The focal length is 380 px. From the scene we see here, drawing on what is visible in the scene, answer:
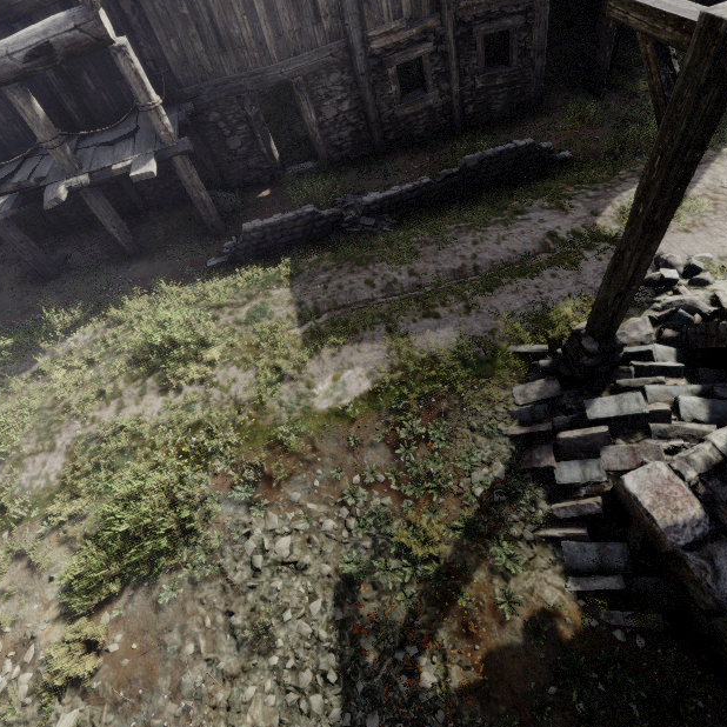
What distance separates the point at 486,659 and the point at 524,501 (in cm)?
198

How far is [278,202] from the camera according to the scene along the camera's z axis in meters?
11.0

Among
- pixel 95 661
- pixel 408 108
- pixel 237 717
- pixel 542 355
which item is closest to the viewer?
pixel 237 717

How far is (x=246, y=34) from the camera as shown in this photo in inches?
360

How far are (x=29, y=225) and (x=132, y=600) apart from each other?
1241 cm

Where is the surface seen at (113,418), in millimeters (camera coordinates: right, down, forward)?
(-4666, 1024, 7053)

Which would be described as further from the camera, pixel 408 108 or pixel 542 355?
pixel 408 108

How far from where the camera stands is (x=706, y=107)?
2943 mm

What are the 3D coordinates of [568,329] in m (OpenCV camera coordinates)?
(3.78, -0.62, 6.91)

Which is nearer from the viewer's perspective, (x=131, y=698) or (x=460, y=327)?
(x=131, y=698)

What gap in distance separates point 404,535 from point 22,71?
1074 centimetres

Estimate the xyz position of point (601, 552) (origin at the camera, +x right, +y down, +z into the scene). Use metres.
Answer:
(3.04, 2.41, 4.75)

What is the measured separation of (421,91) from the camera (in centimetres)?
1097

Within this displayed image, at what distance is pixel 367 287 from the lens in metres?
8.30

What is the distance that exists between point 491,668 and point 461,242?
767 centimetres

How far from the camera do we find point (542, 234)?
27.5ft

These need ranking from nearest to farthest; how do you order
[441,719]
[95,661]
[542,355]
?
1. [441,719]
2. [95,661]
3. [542,355]

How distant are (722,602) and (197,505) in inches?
266

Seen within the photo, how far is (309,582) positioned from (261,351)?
4.34 metres

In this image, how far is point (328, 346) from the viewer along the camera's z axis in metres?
7.48

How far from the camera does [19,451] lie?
703 centimetres

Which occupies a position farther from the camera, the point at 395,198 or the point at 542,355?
the point at 395,198

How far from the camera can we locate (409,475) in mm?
5815
